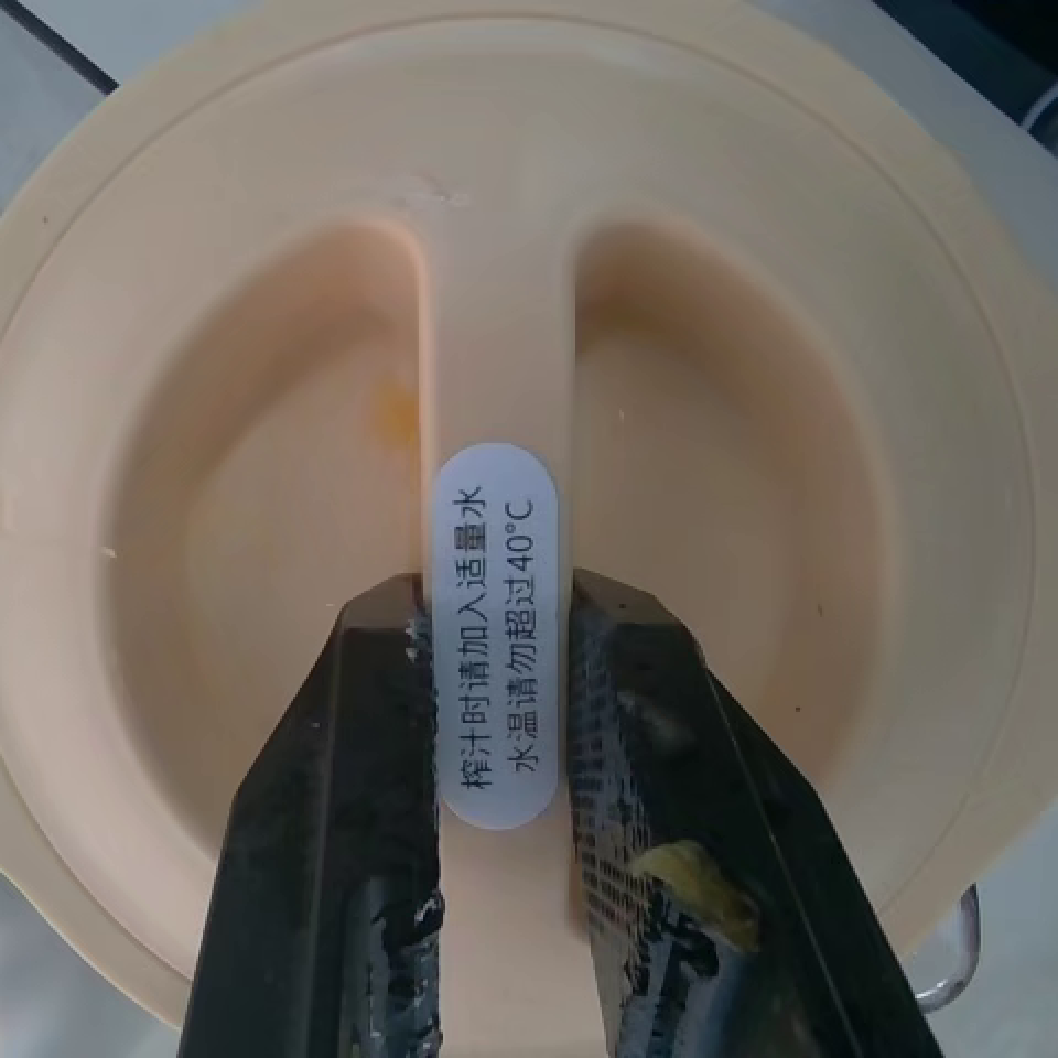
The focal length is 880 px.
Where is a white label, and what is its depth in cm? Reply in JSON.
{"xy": [497, 600], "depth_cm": 8.9}
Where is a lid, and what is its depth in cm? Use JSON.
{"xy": [633, 243], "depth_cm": 9.7}
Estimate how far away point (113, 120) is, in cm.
9.7
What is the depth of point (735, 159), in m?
0.10
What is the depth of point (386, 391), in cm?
11.0
